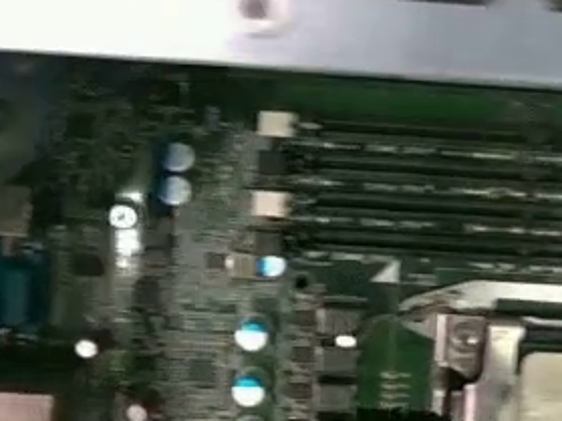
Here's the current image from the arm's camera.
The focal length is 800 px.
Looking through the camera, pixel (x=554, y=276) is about 220 millimeters away.
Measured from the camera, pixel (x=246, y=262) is 227 millimeters away.
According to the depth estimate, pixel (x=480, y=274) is 222 millimeters from the camera.
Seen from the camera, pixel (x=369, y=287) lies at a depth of 226 millimeters.
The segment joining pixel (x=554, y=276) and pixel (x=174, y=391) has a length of 112 millimeters.
